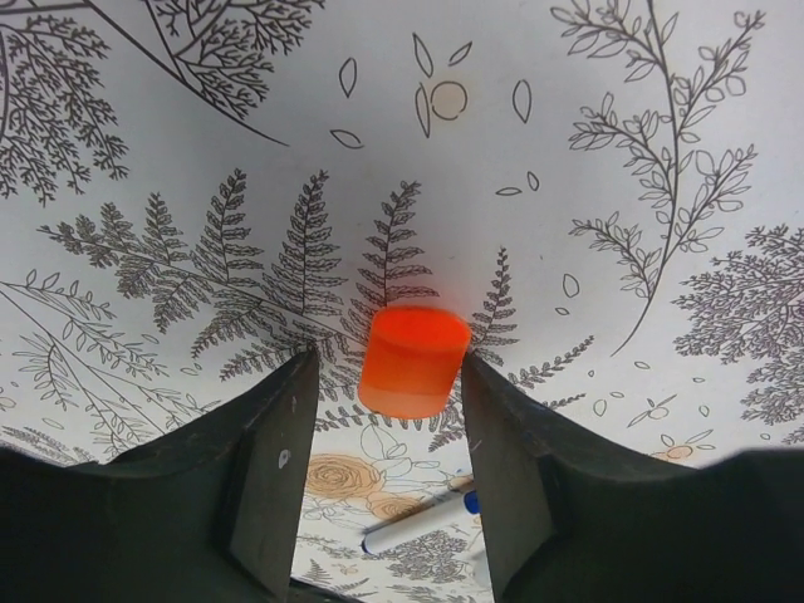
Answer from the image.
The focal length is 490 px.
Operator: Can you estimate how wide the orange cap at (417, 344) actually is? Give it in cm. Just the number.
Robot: 2.5
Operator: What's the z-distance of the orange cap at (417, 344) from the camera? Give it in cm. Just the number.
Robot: 12.8
